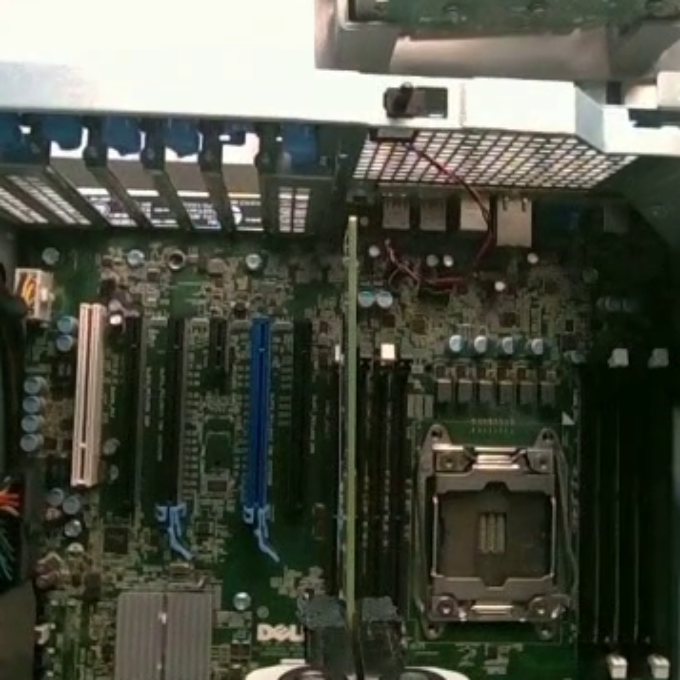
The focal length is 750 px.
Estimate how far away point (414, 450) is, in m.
0.372
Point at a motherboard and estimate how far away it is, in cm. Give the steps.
Location: (269, 427)
Edge pixels: (27, 480), (581, 454)
Size in pixels = √((581 − 27)² + (480 − 454)²) = 555 px
True size ≈ 27.0 cm
Depth = focal length × true size / size in pixels = 750 × 27.0 / 555 = 36.5 cm
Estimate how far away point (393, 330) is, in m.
0.377
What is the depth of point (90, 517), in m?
0.364
